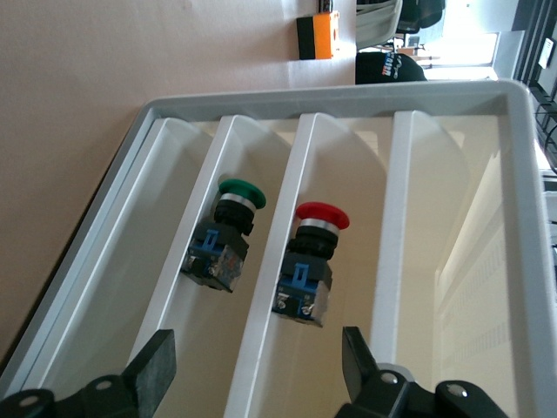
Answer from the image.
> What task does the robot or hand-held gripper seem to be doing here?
It seems to be picking or sorting push buttons in a tray with separate compartments.
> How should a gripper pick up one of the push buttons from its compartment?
Grip the body sides, without pressing the cap
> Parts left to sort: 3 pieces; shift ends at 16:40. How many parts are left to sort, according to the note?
3 pieces
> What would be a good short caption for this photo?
Push buttons in a divided tray
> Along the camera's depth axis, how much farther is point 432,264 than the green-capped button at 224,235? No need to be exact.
~203 millimeters
